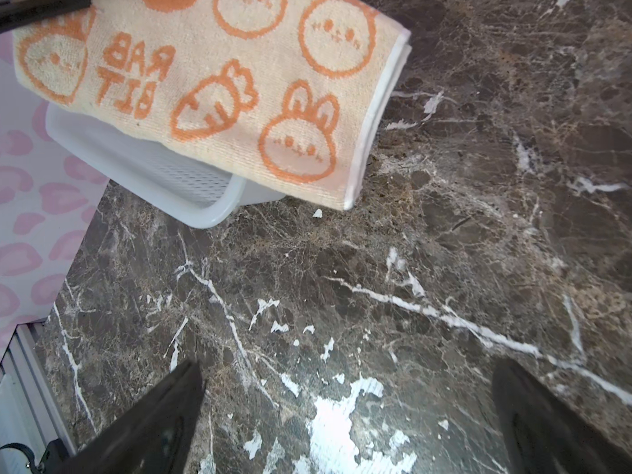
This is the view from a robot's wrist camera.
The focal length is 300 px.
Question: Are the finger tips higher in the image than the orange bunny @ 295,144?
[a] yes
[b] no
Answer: [b]

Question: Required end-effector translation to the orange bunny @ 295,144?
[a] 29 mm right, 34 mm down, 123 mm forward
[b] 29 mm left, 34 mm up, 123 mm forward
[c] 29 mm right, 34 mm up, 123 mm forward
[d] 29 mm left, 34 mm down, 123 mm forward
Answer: [b]

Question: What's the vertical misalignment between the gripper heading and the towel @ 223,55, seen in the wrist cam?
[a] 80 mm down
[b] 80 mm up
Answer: [b]

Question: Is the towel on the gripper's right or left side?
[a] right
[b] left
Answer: [b]

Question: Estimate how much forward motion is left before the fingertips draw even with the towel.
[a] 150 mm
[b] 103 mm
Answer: [a]

